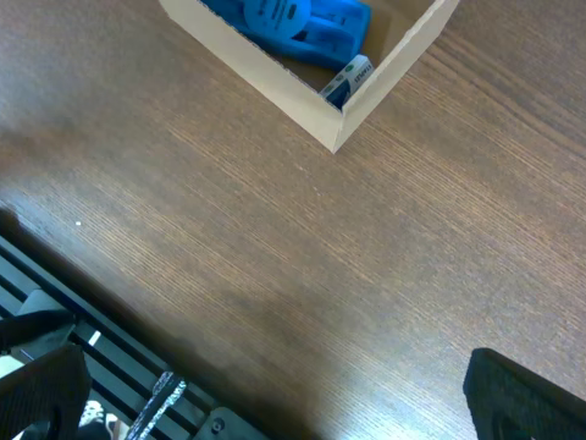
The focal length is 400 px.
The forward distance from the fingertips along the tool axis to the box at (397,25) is 11.9 in.
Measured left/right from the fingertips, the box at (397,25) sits 3.9 in right.
